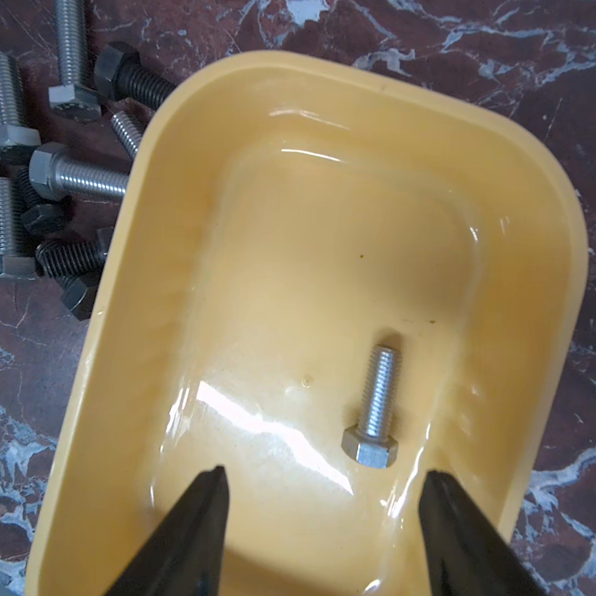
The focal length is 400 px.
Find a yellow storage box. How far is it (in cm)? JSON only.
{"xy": [321, 242], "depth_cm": 20.3}
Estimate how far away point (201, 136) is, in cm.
16.2
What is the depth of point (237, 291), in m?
0.206
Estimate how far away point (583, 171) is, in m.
0.200
